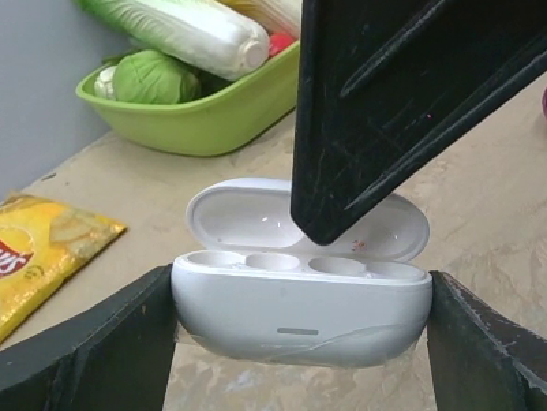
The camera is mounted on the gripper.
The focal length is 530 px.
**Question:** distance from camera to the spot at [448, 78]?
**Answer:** About 11.3 centimeters.

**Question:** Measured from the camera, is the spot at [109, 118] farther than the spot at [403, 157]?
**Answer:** Yep.

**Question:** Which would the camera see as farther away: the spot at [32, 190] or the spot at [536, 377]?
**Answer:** The spot at [32, 190] is more distant.

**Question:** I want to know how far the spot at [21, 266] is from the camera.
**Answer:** 50.9 centimeters or so.

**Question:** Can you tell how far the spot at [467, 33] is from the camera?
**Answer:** Close to 11.0 centimeters.

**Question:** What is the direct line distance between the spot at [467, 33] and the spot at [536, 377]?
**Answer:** Approximately 7.2 centimeters.

